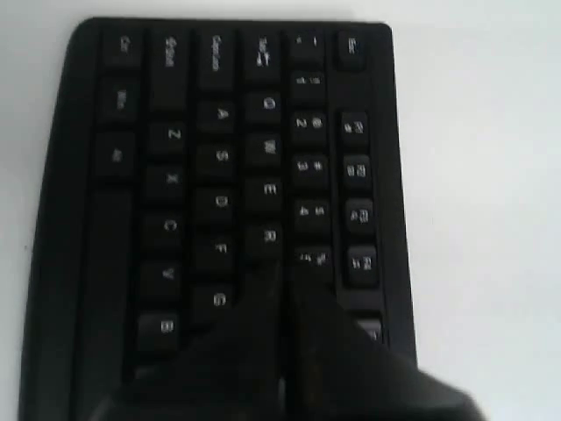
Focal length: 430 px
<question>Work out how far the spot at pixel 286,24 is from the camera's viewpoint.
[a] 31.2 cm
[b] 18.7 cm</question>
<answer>b</answer>
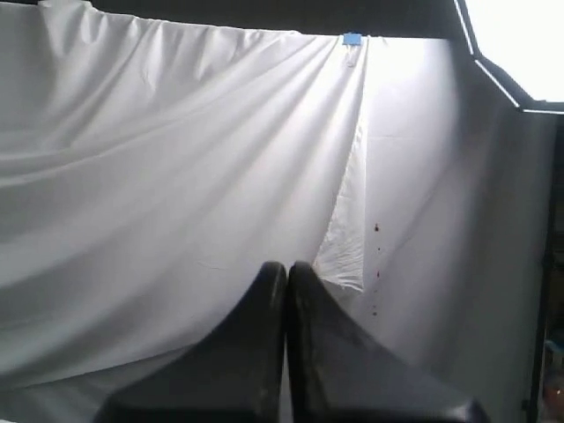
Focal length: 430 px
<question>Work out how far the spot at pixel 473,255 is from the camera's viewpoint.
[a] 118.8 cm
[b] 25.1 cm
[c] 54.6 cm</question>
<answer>a</answer>
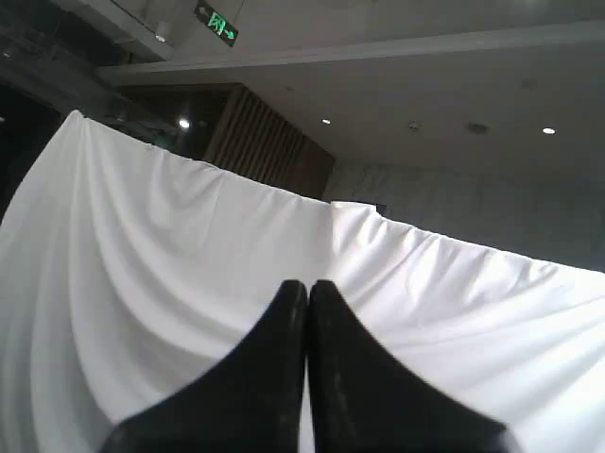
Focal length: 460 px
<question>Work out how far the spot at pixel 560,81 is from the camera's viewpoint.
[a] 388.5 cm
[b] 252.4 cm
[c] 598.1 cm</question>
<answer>b</answer>
